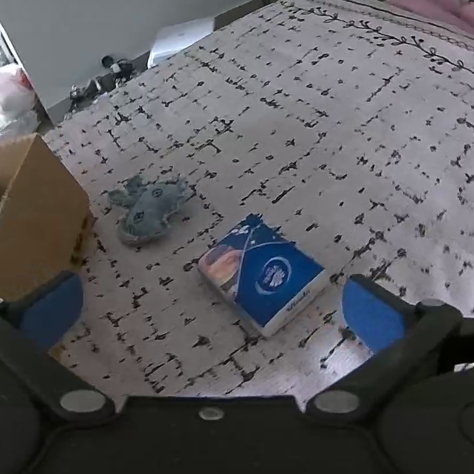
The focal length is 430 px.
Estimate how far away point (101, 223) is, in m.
0.359
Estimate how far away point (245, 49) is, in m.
0.473
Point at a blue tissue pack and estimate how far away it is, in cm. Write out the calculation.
Position in the image: (255, 268)
Edge pixels: (231, 302), (294, 243)
Size in pixels = sqrt((294 - 231)^2 + (302 - 243)^2) = 86 px
Physical size ≈ 5.2 cm
Depth = focal length * physical size / size in pixels = 430 * 5.2 / 86 = 26.0 cm
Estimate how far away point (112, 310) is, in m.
0.288
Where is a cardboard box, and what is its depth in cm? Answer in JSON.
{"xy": [17, 190], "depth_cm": 26.5}
